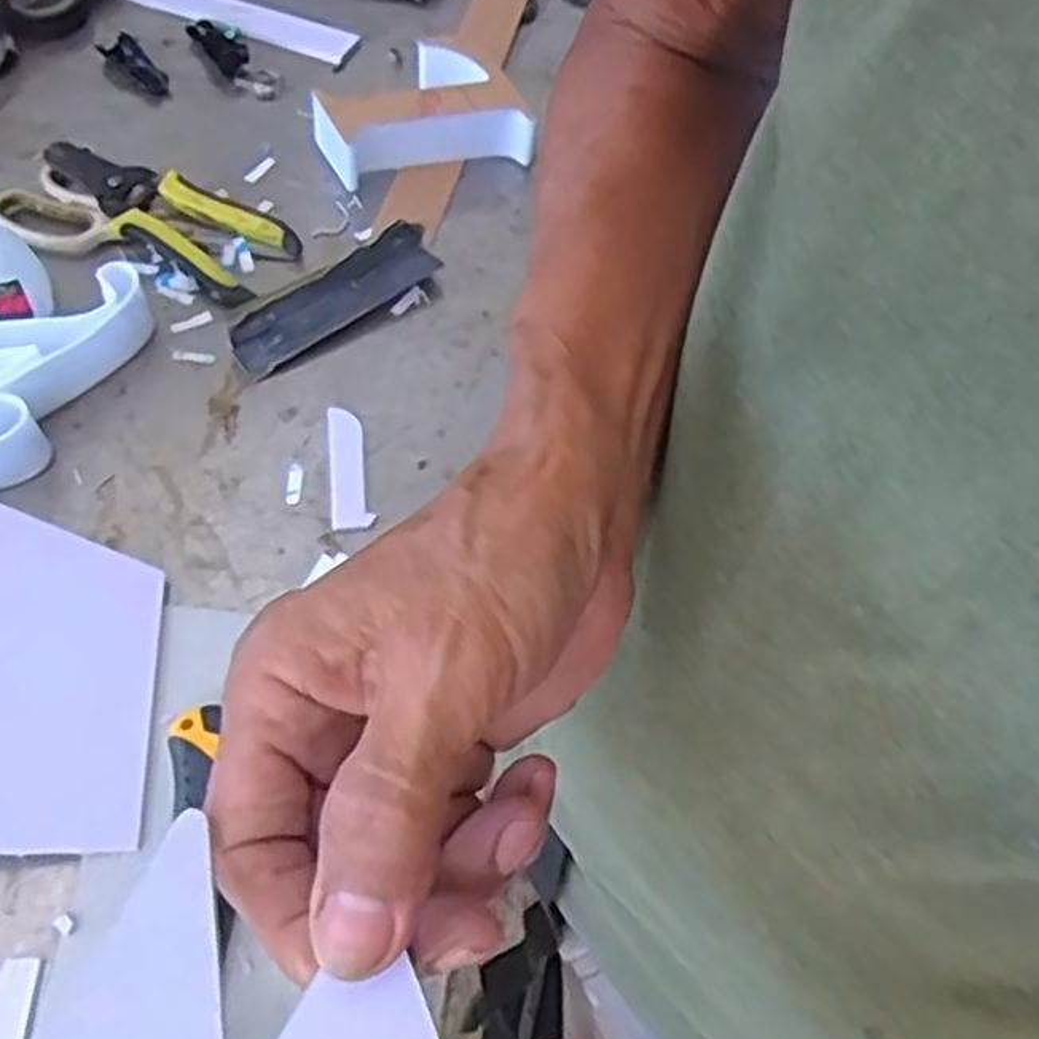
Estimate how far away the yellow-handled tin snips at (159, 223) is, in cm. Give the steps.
Edges: (43, 151), (251, 296)
Actual size ~ 15.8 cm
Size in the image = sqrt((251 - 43)**2 + (296 - 151)**2) = 254 px
Focal length ~ 1070 px
Depth = focal length * actual size / size in the image = 1070 * 15.8 / 254 = 66.6 cm
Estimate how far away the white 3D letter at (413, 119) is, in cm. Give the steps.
Edges: (315, 144), (530, 115)
Actual size ~ 14.3 cm
Size in the image = sqrt((530 - 315)**2 + (144 - 115)**2) = 217 px
Depth = focal length * actual size / size in the image = 1070 * 14.3 / 217 = 70.5 cm
